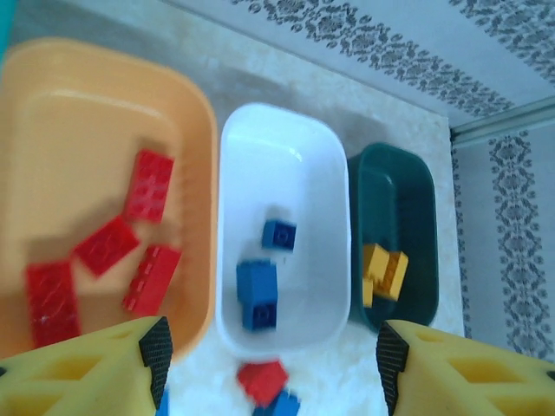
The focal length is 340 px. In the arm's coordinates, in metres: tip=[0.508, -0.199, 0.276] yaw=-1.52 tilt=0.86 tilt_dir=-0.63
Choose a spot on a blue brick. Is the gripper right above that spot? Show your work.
Blue brick: at (257, 275)
Spot straight below the gripper: (101, 290)
Offset right in the picture: about 0.140 m
Offset up in the picture: about 0.015 m
Picture right, in the arm's axes = (cos(yaw), sin(yaw)) = (cos(-1.52), sin(-1.52)) = (0.051, -0.999)
Picture up, in the arm's axes = (-sin(yaw), cos(yaw)) = (0.999, 0.051)
Move = offset right * picture right + offset up * picture up = 0.140 * (0.051, -0.999) + 0.015 * (0.999, 0.051) = (0.022, -0.139) m
Target = tip + move = (0.508, -0.199) + (0.022, -0.139) = (0.530, -0.338) m
Length of the move = sqrt(0.022^2 + (-0.139)^2) = 0.141 m
Lined up (within 0.02 m)? 0.141 >= 0.02, so no
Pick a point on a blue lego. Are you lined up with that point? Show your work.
Blue lego: at (278, 234)
Spot straight below the gripper: (101, 290)
Offset right in the picture: about 0.172 m
Offset up in the picture: about 0.060 m
Picture right, in the arm's axes = (cos(yaw), sin(yaw)) = (cos(-1.52), sin(-1.52)) = (0.051, -0.999)
Picture up, in the arm's axes = (-sin(yaw), cos(yaw)) = (0.999, 0.051)
Move = offset right * picture right + offset up * picture up = 0.172 * (0.051, -0.999) + 0.060 * (0.999, 0.051) = (0.069, -0.169) m
Target = tip + move = (0.508, -0.199) + (0.069, -0.169) = (0.577, -0.368) m
Length of the move = sqrt(0.069^2 + (-0.169)^2) = 0.183 m
Lined up (within 0.02 m)? 0.183 >= 0.02, so no
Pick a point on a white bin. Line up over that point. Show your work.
White bin: at (282, 159)
Spot straight below the gripper: (101, 290)
Offset right in the picture: about 0.190 m
Offset up in the picture: about 0.156 m
Picture right, in the arm's axes = (cos(yaw), sin(yaw)) = (cos(-1.52), sin(-1.52)) = (0.051, -0.999)
Picture up, in the arm's axes = (-sin(yaw), cos(yaw)) = (0.999, 0.051)
Move = offset right * picture right + offset up * picture up = 0.190 * (0.051, -0.999) + 0.156 * (0.999, 0.051) = (0.166, -0.182) m
Target = tip + move = (0.508, -0.199) + (0.166, -0.182) = (0.674, -0.381) m
Length of the move = sqrt(0.166^2 + (-0.182)^2) = 0.246 m
Lined up before moving (within 0.02 m)? 0.246 >= 0.02, so no
